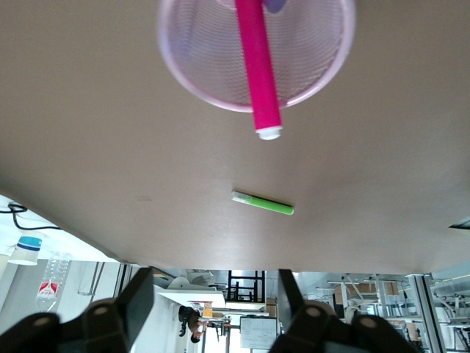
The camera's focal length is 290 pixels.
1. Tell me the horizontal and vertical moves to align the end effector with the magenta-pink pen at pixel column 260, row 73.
0.9 in right and 4.5 in up in the gripper's own frame.
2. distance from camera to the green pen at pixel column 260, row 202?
Its depth is about 20.1 in.
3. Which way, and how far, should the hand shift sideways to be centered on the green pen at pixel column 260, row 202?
Probably 2.2 in right.
